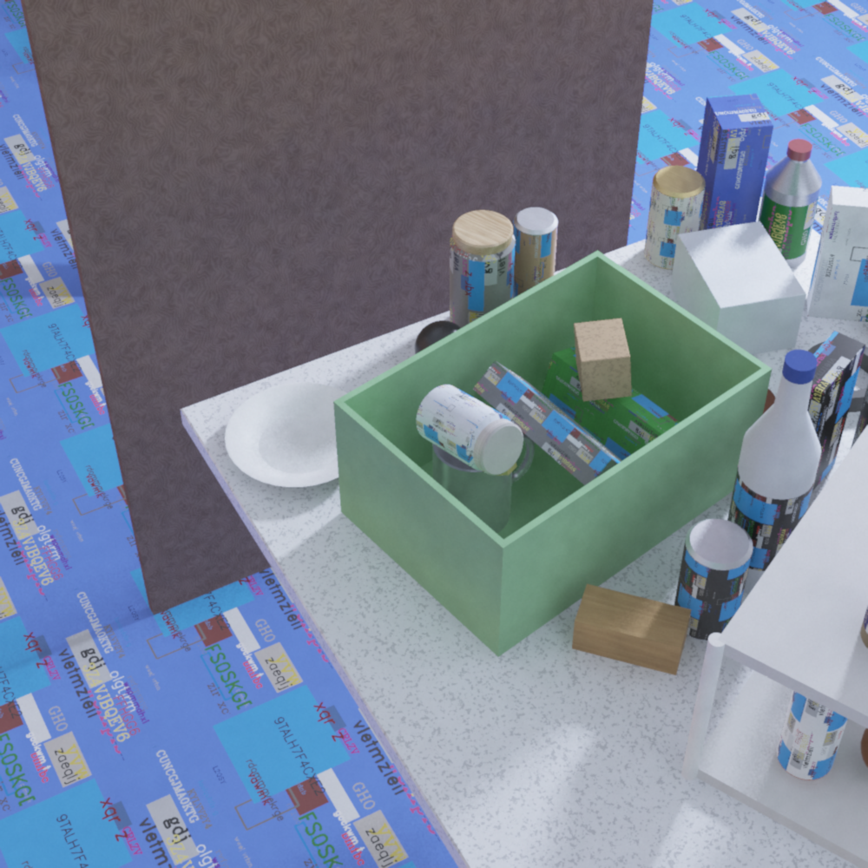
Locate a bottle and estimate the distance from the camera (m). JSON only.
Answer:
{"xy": [777, 467], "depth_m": 1.507}

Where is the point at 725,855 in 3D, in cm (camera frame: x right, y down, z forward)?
(26.7, 38.6, 142.7)

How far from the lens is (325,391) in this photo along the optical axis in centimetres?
183.3

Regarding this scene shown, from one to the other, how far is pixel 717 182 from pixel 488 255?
0.337 metres

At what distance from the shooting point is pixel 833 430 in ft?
5.560

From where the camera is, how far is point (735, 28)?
3.843m

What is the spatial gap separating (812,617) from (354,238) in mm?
1091

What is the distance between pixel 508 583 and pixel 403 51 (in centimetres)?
87.5

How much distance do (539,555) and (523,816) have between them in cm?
24.8

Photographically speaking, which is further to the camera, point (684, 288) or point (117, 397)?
point (117, 397)

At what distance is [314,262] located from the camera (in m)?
2.241

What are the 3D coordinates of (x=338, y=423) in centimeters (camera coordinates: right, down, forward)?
(-10.0, -1.1, 161.8)

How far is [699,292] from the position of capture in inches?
74.47

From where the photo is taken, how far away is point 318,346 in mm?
2354

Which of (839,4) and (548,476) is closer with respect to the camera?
(548,476)

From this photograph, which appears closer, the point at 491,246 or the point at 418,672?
the point at 418,672

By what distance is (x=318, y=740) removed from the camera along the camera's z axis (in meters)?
2.391

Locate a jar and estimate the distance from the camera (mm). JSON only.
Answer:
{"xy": [480, 265], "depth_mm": 1825}

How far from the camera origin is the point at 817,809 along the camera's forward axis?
4.735 ft
